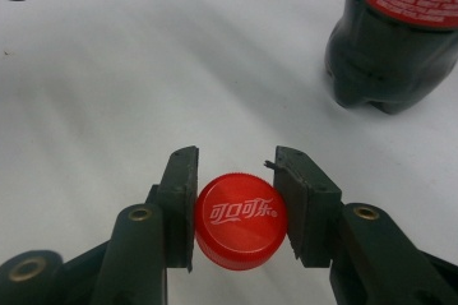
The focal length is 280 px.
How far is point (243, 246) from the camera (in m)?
0.079
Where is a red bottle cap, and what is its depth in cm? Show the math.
Location: (241, 221)
Endpoints: (241, 172), (241, 269)
Apparent size = 269 - 172 = 97 px
True size ≈ 2.9 cm
Distance = focal length · true size / apparent size = 280 · 2.9 / 97 = 8.4 cm
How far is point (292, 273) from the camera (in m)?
0.131
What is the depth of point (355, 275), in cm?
6.3
